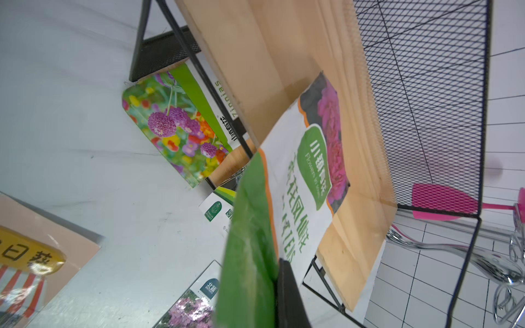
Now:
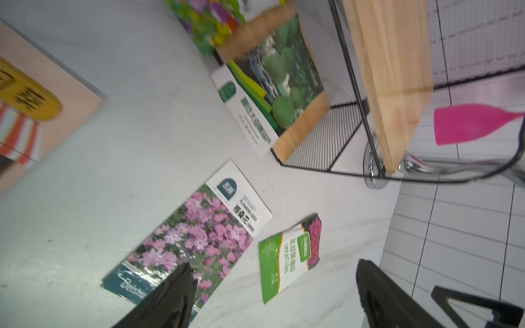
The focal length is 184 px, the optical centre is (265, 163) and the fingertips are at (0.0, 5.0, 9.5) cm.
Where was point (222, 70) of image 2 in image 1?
[210, 195]
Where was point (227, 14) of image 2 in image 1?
[216, 148]
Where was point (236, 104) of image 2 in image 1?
[221, 218]
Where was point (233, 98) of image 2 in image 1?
[218, 213]
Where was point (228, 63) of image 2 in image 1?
[216, 188]
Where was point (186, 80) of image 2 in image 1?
[177, 208]
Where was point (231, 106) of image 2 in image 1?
[216, 221]
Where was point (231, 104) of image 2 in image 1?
[216, 219]
